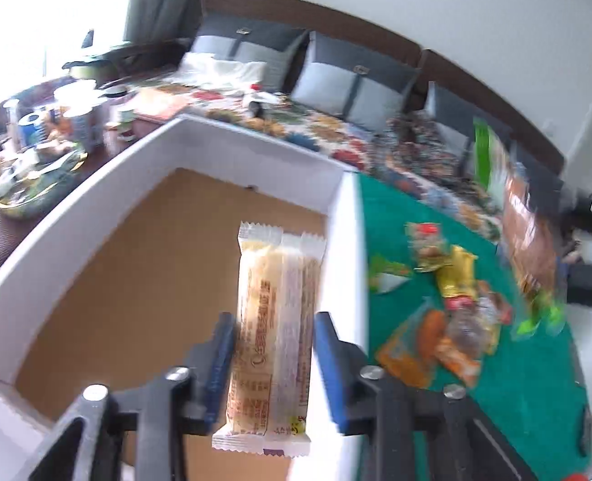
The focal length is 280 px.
viewer distance to the spot at [240, 30]	43.9 inches.
the spot at [165, 30] range from camera	46.0 inches.
the spot at [434, 139] ↔ the spot at [278, 289] distance	55.7 inches.
the spot at [320, 34] or the spot at [286, 344] farther away	The spot at [320, 34].
estimated depth of the spot at [278, 289]	4.5 inches.
depth reading for the spot at [256, 433]	3.5 inches.
Distance (the spot at [256, 433], the spot at [165, 30])	73.2 inches.
